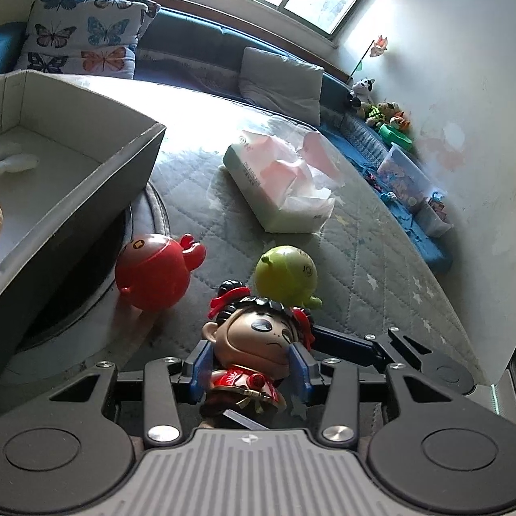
check: width of the red round toy near [155, 274] < 100 millimetres? Return JSON.
Answer: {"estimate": true}
how far apart the butterfly cushion near [84, 44] and the tissue pack near [278, 189]
(in millimeters) Return JSON.
Answer: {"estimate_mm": 1404}
Estimate the real-world distance between the round turntable near [153, 205] and the green alien toy near [286, 272]. (in millimeters) Return JSON.
Answer: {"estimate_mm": 137}
